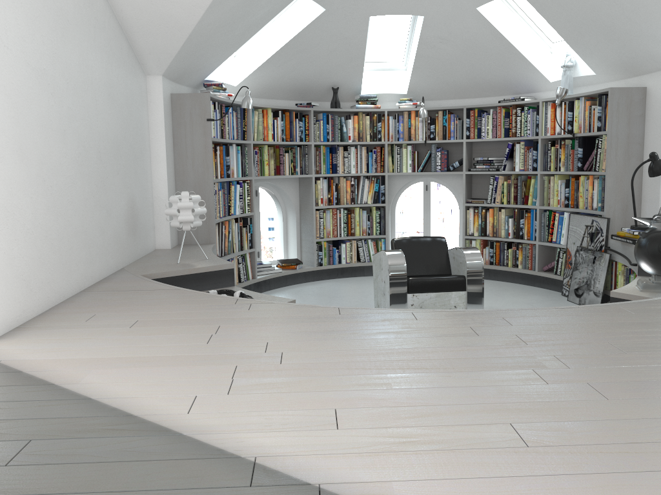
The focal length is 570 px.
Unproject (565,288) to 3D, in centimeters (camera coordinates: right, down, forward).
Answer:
(242, 60, 589)

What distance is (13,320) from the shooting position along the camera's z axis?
2.58 meters

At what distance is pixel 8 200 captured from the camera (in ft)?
8.40

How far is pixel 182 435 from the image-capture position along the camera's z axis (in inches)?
60.1

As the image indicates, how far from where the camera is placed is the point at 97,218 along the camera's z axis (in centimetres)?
363

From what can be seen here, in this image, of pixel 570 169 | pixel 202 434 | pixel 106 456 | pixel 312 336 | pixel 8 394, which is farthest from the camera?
pixel 570 169

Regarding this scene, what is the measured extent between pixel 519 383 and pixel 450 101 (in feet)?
18.8

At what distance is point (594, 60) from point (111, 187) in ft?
15.0

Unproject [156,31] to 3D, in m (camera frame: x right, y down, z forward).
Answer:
(-1.29, -1.48, 4.25)

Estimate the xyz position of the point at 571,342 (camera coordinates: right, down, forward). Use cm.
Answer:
(94, 44, 224)

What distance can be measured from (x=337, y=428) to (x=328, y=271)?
5.39 meters

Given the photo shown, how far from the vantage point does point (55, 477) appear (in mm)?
1331

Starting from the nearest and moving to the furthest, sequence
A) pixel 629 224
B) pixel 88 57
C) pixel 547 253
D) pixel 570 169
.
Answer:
pixel 88 57 → pixel 629 224 → pixel 570 169 → pixel 547 253

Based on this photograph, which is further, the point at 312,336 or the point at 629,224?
the point at 629,224

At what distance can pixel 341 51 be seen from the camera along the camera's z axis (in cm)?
633

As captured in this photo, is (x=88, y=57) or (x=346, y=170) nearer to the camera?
(x=88, y=57)

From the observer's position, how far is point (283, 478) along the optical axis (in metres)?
1.31

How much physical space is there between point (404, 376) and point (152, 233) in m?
3.46

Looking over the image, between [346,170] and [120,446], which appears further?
[346,170]

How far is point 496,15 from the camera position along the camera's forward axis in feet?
19.1

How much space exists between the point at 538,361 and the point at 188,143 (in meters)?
3.91

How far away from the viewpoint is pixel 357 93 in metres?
7.05

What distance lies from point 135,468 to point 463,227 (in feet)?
19.4
